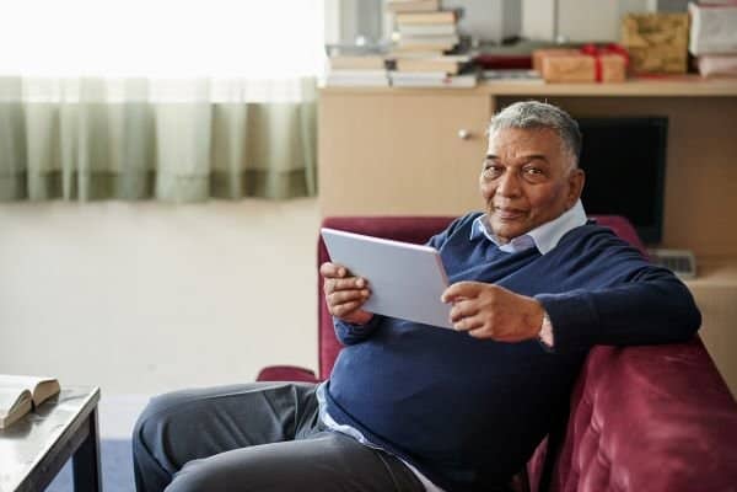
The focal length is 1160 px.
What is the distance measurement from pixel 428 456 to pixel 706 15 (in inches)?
65.8

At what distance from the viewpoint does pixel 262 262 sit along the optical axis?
3467mm

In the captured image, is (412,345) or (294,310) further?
(294,310)

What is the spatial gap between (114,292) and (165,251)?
20cm

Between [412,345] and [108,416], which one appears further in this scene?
[108,416]

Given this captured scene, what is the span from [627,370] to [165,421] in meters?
0.91

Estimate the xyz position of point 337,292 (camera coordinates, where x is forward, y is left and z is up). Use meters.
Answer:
(1.96, 0.05, -0.08)

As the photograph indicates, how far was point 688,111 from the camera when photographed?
325 cm

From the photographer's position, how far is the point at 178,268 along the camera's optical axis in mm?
3467

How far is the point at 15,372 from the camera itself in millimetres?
3521

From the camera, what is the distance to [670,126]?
326 cm

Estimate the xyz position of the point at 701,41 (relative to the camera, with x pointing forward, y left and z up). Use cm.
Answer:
(302, -87, 53)

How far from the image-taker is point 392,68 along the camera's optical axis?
3004 mm

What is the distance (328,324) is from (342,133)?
2.20ft

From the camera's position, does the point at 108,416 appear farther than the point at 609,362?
Yes

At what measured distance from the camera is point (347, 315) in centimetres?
198

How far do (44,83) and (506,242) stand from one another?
1.74 metres

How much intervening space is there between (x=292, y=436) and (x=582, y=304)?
70 cm

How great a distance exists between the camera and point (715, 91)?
9.61 ft

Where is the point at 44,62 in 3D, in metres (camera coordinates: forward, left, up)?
(3.30, 0.92, 0.52)

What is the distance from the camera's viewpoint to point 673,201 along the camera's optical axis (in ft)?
10.8
